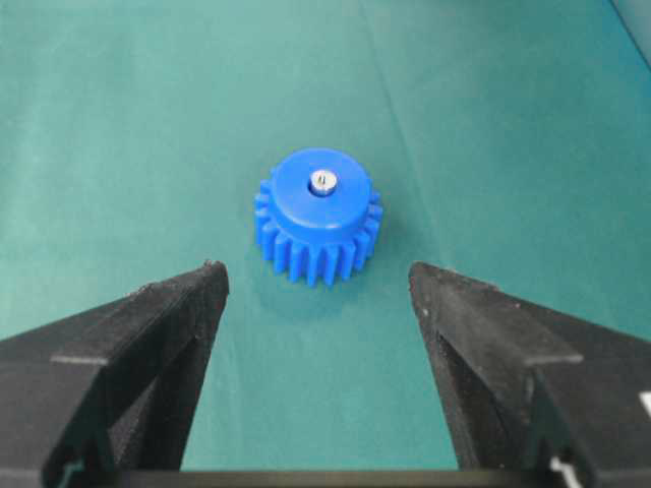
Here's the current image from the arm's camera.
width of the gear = 6 centimetres
